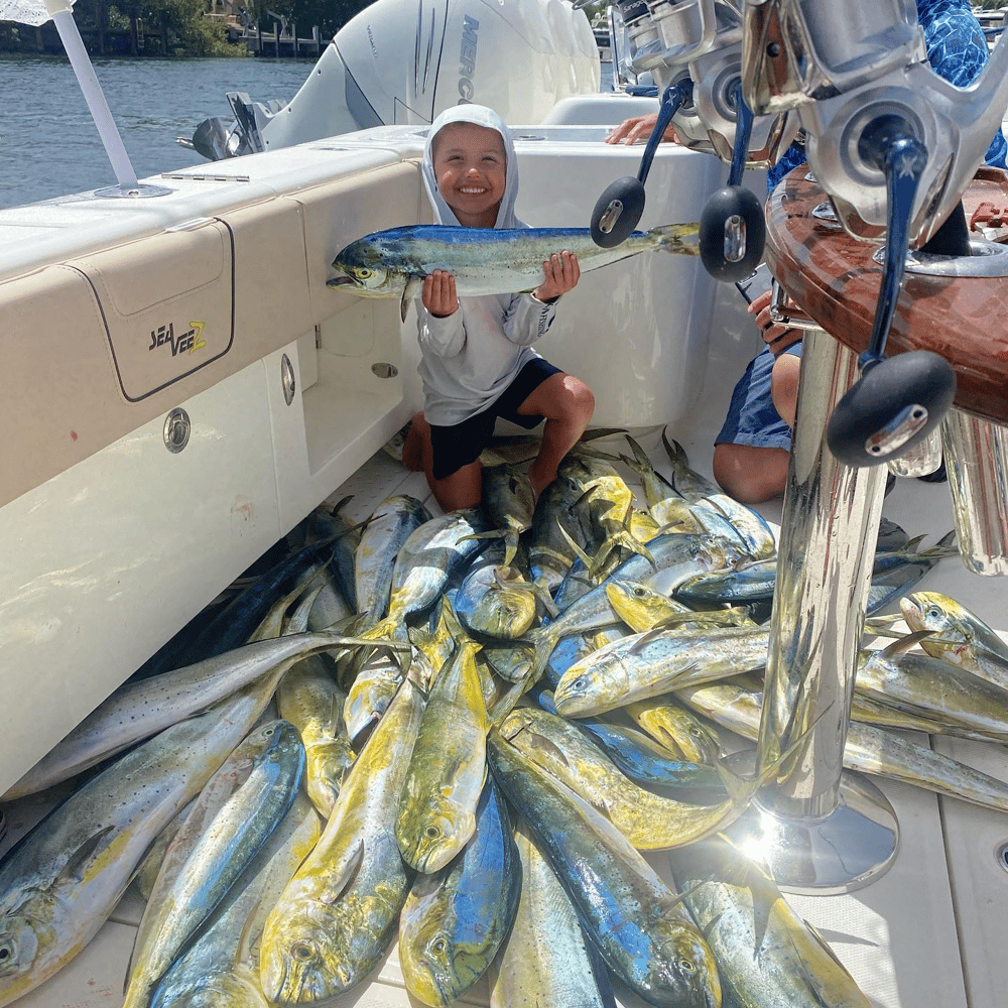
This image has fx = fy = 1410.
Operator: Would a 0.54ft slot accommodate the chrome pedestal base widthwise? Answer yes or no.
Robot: No
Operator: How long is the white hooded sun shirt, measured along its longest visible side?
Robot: 2.0ft
